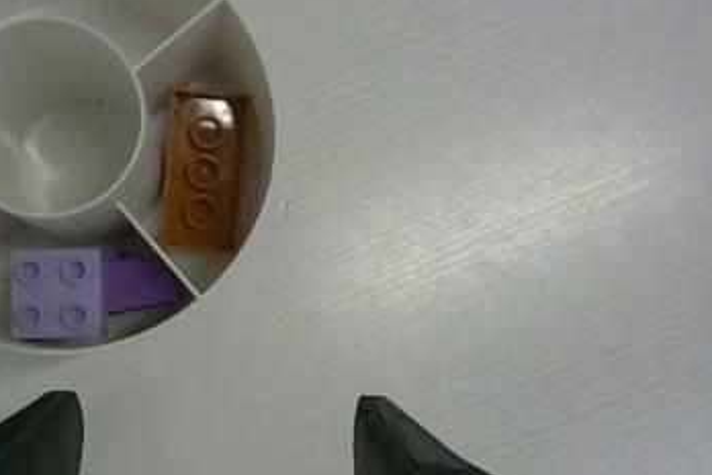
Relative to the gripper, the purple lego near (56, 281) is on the left.
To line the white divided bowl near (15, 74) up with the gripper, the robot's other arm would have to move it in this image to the right.
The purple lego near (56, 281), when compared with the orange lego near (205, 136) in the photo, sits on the left.
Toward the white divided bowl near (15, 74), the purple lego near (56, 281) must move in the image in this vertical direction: up.
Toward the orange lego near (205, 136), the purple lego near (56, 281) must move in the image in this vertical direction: up.
